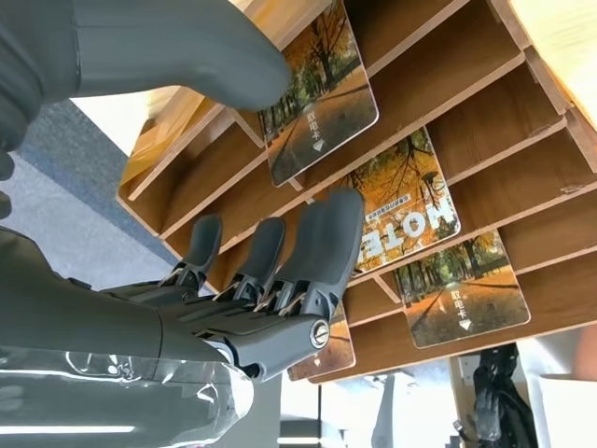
Find which of the surface at 579,353 and the surface at 310,157 lies farther from the camera.
surface at 579,353
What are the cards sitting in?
They're in a wooden rack with sloping slots and dividers.
hey which is further back, the surface at 378,260 or the surface at 402,275
surface at 402,275
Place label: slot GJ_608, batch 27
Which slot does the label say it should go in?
GJ_608
Say the depth of the card @ 407,207. (in millimetres) Just the number.
144
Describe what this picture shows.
A dark grey robot hand is reaching over a slotted wooden rack that holds several cards printed with autumn tree scenes.
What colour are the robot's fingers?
Dark grey
